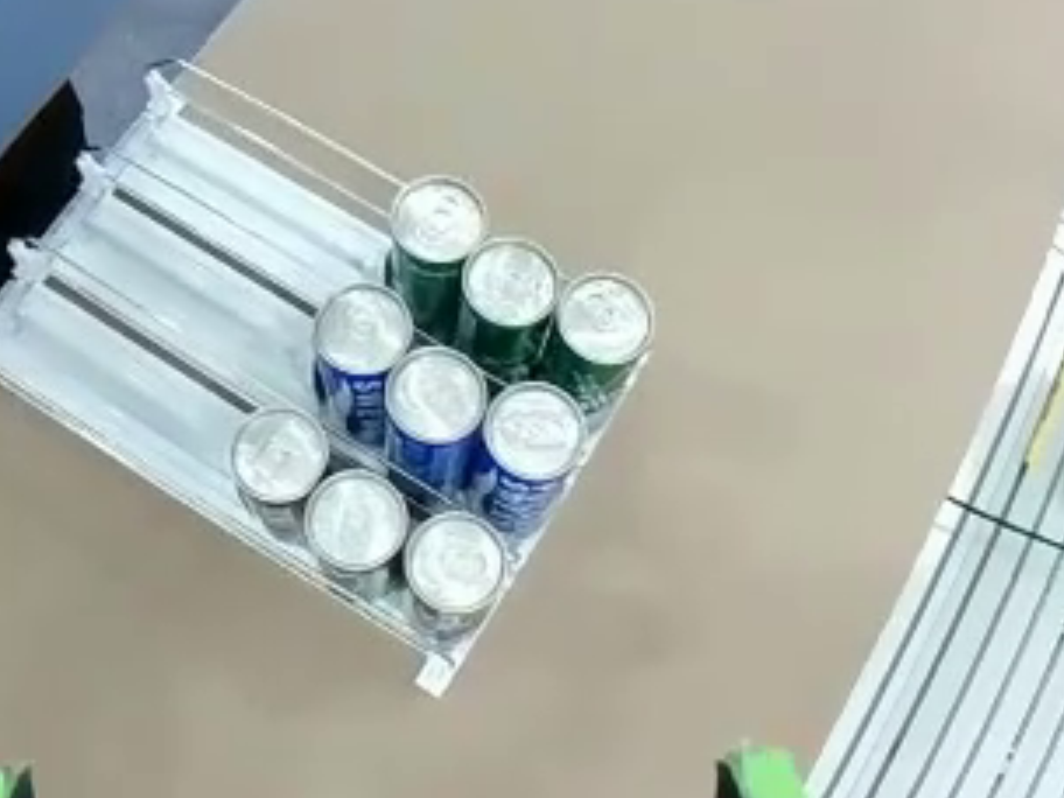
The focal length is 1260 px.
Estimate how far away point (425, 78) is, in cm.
85.8
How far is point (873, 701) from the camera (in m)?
0.854
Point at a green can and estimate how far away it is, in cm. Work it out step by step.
Pixel: (509, 285)
Edges: (464, 306), (551, 312)
Apparent size = √((551 - 464)² + (312 - 306)²) = 87 px
Actual size ≈ 4.6 cm
Depth = focal length × actual size / apparent size = 1260 × 4.6 / 87 = 66.6 cm
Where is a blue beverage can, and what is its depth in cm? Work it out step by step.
Pixel: (533, 432)
Edges: (486, 439), (564, 478)
Apparent size = √((564 - 486)² + (478 - 439)²) = 87 px
Actual size ≈ 4.4 cm
Depth = focal length × actual size / apparent size = 1260 × 4.4 / 87 = 63.7 cm
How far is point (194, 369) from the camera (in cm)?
79.0
